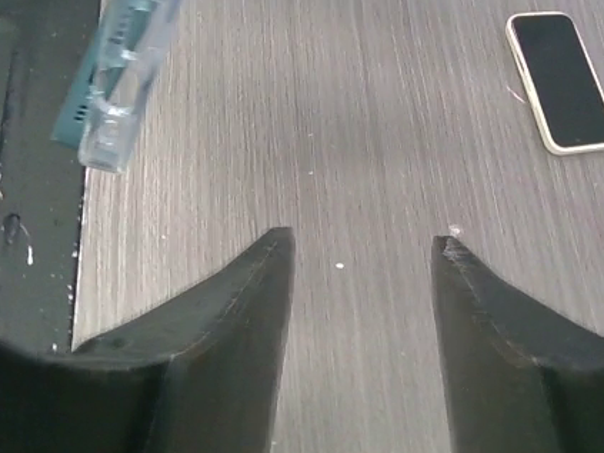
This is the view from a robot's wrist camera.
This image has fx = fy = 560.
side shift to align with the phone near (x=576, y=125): right by 193 mm
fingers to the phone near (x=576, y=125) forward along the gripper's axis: 294 mm
